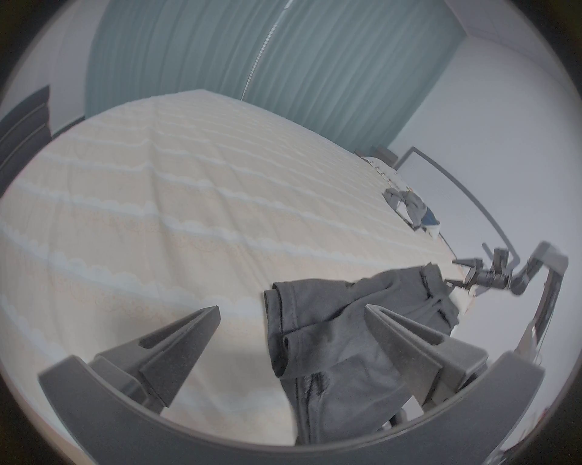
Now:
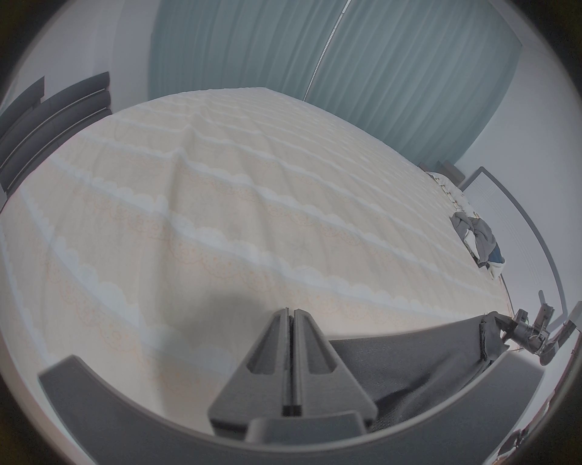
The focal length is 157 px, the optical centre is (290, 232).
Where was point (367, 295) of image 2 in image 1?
[309, 252]
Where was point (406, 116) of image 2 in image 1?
[340, 108]
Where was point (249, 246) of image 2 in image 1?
[222, 229]
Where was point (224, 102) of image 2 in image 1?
[170, 111]
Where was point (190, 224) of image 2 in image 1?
[175, 220]
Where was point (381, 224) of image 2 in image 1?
[315, 204]
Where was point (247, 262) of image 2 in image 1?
[223, 239]
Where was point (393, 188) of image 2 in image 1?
[326, 175]
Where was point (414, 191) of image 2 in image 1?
[346, 176]
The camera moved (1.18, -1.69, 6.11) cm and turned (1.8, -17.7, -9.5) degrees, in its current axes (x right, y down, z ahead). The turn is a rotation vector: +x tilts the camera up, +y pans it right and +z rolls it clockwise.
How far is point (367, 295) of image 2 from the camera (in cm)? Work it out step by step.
In image 1: (309, 252)
Lens distortion: too large to triangulate
Depth ≈ 13.2 cm
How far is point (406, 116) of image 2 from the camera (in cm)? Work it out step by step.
In image 1: (340, 108)
Lens distortion: too large to triangulate
Depth ≈ 99.3 cm
